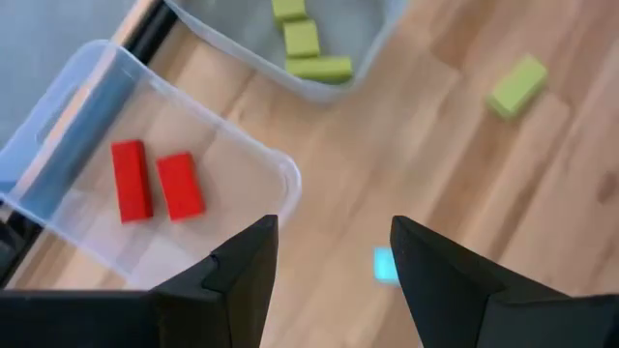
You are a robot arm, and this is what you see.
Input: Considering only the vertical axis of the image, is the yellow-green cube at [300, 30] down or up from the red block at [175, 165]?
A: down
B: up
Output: B
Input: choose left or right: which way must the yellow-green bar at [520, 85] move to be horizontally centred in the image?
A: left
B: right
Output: A
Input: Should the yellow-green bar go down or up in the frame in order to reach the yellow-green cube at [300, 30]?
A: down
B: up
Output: B
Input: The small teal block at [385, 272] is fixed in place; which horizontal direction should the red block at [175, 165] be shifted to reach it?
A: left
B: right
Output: B
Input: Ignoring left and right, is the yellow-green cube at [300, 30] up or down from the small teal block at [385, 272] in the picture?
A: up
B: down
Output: A
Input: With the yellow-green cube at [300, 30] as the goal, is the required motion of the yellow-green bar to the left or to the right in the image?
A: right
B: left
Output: B
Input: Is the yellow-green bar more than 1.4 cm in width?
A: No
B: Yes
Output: B
